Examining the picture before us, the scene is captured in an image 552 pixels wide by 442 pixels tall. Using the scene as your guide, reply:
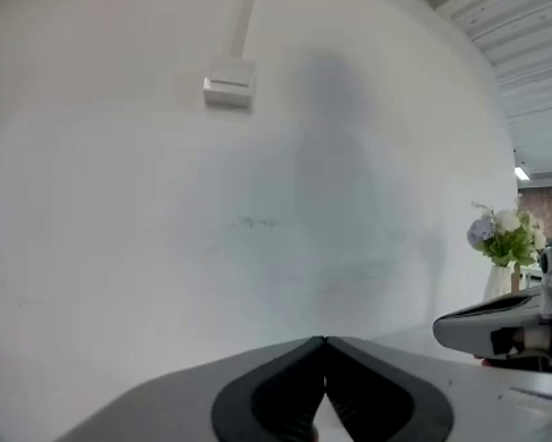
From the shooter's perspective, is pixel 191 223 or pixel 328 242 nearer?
pixel 191 223

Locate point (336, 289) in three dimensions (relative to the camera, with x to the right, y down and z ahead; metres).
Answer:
(0.132, 0.153, 0.410)

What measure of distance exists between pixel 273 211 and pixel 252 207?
40mm

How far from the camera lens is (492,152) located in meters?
0.69

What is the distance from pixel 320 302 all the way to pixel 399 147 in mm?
473

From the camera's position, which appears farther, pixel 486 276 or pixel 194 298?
pixel 486 276

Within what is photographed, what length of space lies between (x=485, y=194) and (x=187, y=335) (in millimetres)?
1251

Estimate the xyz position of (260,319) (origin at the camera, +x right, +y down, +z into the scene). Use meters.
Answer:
(-0.037, 0.191, 0.365)

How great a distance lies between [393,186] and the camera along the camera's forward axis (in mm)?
464

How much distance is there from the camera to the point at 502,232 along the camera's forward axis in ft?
0.85

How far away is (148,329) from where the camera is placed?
0.32 metres

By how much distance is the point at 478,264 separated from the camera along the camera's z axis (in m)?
0.59

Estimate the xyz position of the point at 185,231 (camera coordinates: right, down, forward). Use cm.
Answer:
(-15.9, 1.6, 34.6)

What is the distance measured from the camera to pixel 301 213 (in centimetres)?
39.9

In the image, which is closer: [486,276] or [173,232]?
[173,232]

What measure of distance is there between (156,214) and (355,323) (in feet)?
1.58

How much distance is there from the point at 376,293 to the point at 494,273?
308 mm

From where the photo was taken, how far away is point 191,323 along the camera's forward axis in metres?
0.34

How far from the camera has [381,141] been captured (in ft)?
1.51

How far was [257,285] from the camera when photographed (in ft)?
1.21

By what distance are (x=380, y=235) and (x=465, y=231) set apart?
1.629 ft
